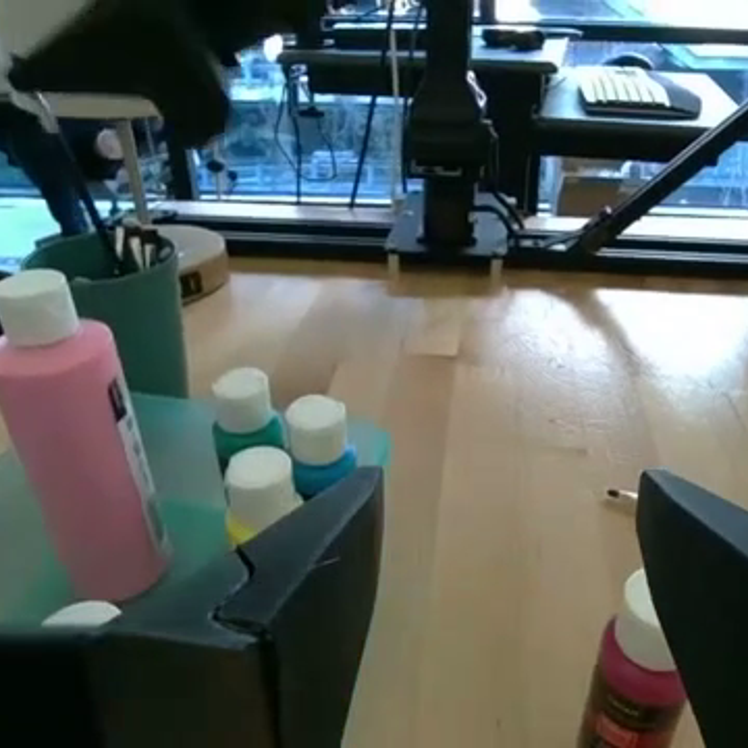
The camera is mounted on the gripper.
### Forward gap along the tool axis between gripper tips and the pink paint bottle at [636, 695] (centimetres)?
8.0 cm

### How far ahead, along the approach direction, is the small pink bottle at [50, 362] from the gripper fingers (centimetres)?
15.4 cm

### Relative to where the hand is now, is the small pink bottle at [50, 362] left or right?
Left

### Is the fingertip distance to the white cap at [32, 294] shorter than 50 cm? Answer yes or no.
Yes

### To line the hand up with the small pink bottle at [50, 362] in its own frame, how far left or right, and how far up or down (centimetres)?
Left: 16.8 cm, down: 2.8 cm

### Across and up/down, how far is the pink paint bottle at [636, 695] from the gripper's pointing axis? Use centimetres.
Right: 5.4 cm, down: 12.2 cm

